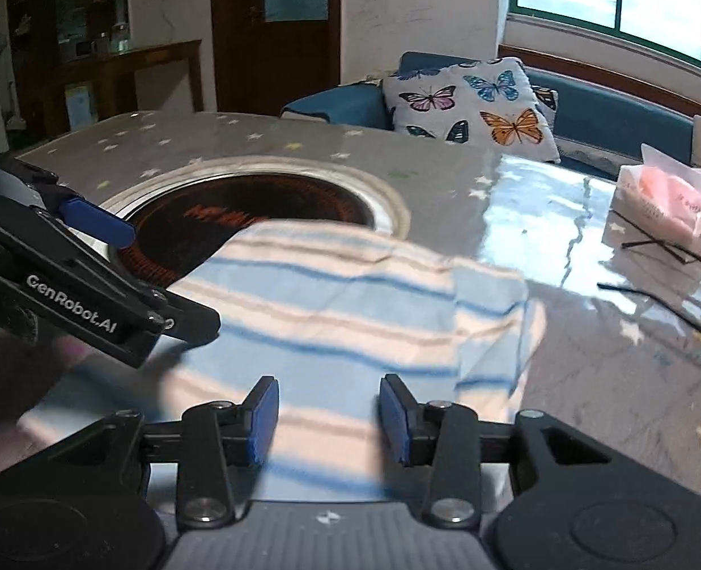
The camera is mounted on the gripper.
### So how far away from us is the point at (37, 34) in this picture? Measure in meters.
2.654 m

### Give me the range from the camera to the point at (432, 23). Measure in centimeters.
170.8 cm

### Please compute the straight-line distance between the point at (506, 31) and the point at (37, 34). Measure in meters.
4.047 m

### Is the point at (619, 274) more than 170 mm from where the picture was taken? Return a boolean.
true

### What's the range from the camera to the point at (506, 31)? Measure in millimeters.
1971 mm

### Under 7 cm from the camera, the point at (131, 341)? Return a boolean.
false

